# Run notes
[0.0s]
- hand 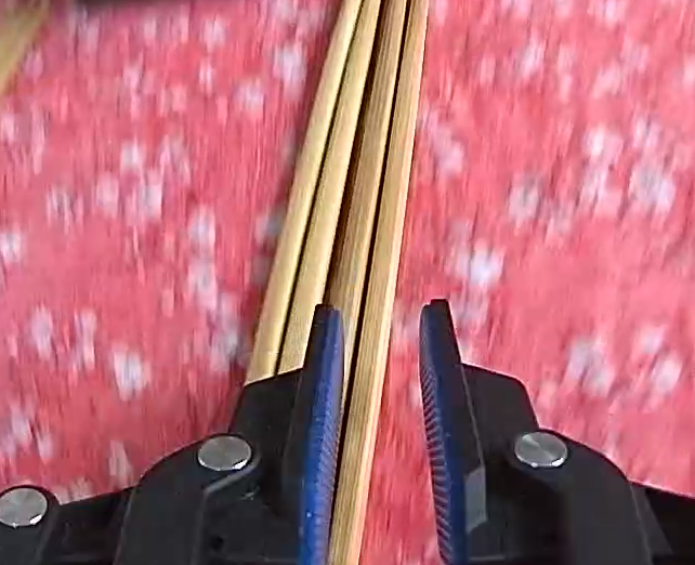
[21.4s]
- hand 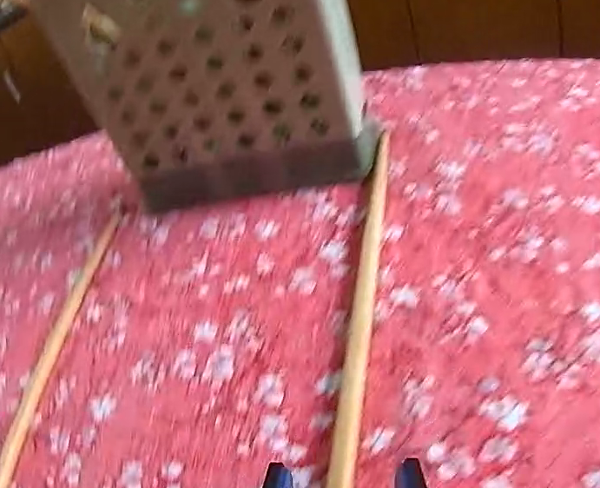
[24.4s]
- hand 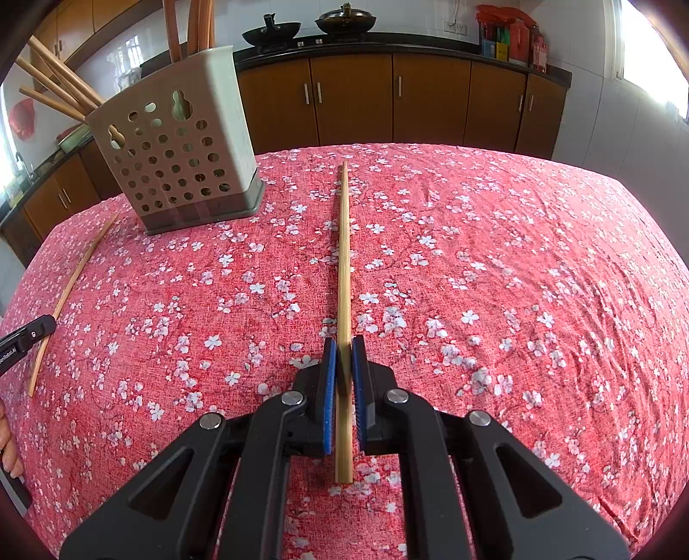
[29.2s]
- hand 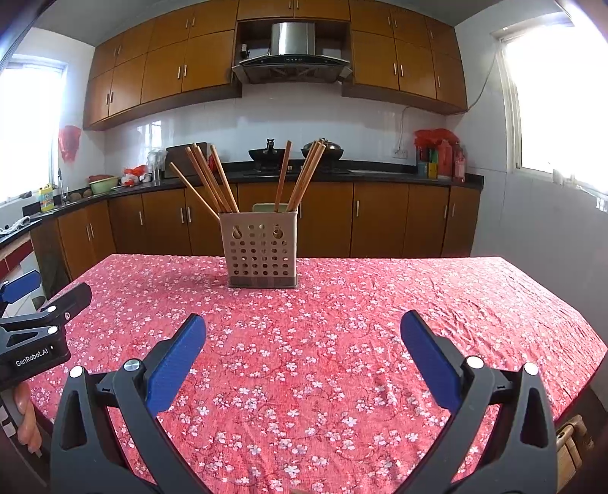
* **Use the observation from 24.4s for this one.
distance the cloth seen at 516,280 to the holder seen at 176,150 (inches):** 10
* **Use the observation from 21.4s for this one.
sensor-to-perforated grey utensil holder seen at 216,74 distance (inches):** 9
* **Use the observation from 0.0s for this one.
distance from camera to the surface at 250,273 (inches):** 7
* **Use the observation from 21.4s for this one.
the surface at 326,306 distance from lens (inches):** 8
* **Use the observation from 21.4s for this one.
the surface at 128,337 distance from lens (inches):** 9
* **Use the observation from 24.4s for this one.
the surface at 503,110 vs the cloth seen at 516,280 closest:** cloth seen at 516,280
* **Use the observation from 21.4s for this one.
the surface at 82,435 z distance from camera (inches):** 7
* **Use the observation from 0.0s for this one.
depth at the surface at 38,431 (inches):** 6
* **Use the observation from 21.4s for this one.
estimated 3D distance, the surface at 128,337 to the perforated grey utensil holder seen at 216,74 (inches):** 5
